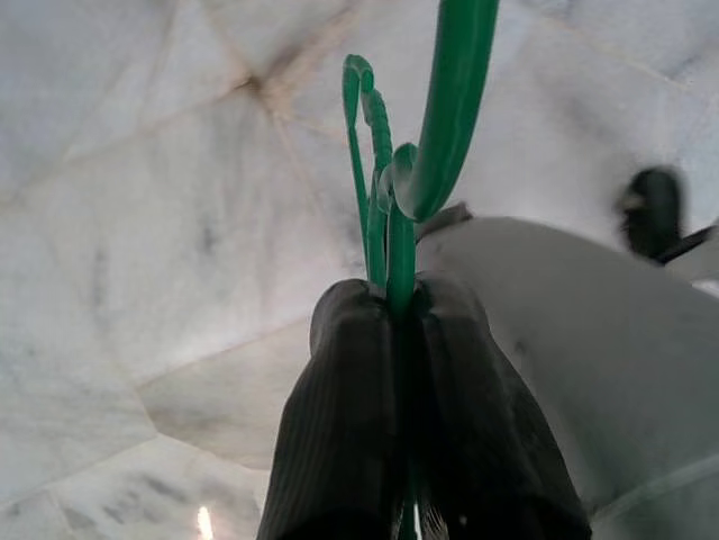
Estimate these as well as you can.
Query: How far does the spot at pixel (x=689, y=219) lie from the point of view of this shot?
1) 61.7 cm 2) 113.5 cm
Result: 1) 61.7 cm
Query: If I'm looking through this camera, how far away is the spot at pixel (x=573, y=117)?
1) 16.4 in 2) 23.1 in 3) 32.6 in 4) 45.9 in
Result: 2) 23.1 in
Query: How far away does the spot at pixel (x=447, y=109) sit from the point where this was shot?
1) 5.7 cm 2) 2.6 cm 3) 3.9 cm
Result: 1) 5.7 cm
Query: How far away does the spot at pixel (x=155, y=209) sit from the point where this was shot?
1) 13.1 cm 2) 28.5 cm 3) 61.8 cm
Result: 3) 61.8 cm
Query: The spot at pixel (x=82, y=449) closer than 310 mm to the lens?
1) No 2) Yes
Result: 1) No
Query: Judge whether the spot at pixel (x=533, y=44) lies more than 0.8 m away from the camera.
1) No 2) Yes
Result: 1) No
